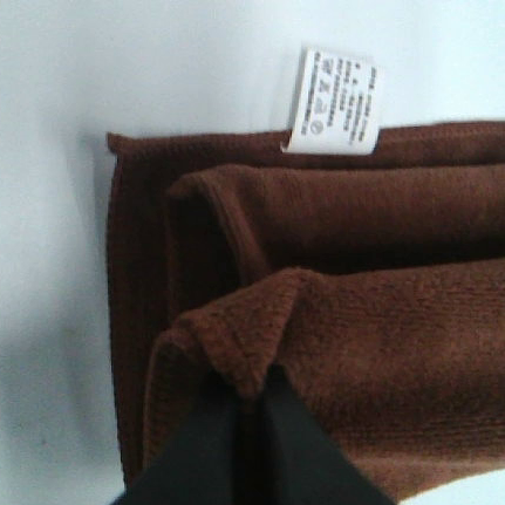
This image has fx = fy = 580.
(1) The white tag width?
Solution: Roughly 2.8 centimetres.
